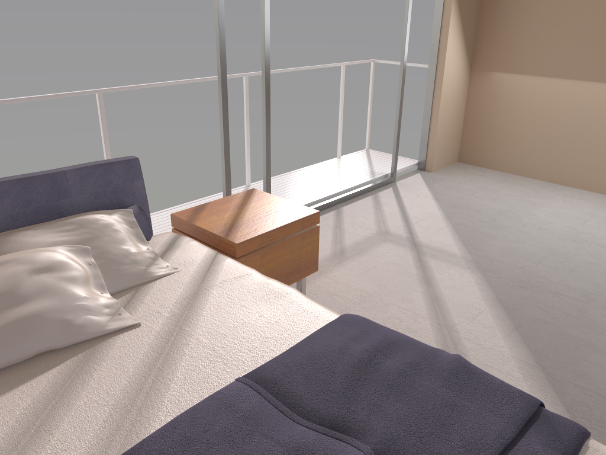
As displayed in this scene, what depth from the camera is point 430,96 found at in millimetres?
5367

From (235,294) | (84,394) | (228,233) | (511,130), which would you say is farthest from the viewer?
(511,130)

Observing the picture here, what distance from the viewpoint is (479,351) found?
108 inches

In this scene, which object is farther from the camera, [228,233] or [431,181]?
[431,181]

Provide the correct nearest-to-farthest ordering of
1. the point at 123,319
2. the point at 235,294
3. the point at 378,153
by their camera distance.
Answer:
the point at 123,319 → the point at 235,294 → the point at 378,153

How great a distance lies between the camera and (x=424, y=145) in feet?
18.3

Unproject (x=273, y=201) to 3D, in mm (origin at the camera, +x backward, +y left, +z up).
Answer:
(-3130, 175, 157)

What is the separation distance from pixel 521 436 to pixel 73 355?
55.4 inches

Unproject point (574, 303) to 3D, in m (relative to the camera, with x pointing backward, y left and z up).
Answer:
(-3.20, -1.66, -0.46)

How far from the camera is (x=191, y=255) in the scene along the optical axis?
2432mm

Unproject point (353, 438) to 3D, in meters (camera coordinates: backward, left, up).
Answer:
(-1.40, -0.13, -0.56)

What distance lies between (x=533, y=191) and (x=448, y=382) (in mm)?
4039

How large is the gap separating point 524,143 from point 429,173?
101 cm

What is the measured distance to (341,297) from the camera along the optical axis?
127 inches

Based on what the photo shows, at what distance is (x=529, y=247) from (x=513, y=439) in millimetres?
2776

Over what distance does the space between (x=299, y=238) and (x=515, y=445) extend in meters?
1.71

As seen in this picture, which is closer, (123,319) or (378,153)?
(123,319)

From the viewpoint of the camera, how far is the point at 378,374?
5.36 feet

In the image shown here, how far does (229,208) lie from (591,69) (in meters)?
3.82

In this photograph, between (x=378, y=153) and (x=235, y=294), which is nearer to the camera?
(x=235, y=294)

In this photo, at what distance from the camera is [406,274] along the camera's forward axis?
3.51m

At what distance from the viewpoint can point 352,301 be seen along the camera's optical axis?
10.4 ft

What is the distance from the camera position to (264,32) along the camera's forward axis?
11.7 feet
